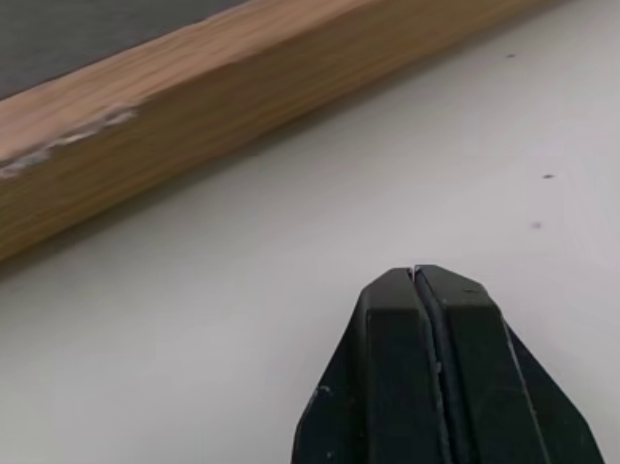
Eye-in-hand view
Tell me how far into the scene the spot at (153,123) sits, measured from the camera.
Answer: 10.4 cm
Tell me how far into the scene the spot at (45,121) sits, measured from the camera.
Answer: 9.6 cm
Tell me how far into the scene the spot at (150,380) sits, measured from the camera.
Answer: 10.3 cm
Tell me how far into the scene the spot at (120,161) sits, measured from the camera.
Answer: 10.6 cm
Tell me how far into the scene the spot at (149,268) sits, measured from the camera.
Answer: 11.3 cm
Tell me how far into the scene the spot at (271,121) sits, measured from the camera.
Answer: 12.0 cm
